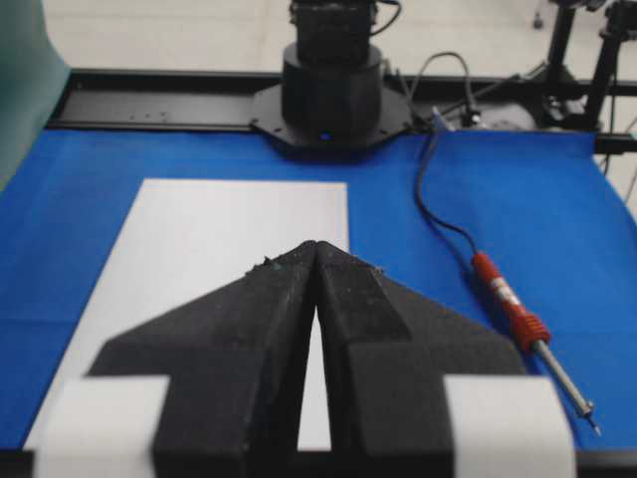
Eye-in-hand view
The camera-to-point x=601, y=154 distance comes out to seven hundred thirty millimetres.
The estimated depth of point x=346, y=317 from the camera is ninety-two millimetres.
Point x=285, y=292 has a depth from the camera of one hundred four millimetres.
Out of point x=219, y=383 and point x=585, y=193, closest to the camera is point x=219, y=383.
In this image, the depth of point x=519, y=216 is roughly six hundred fifteen millimetres.
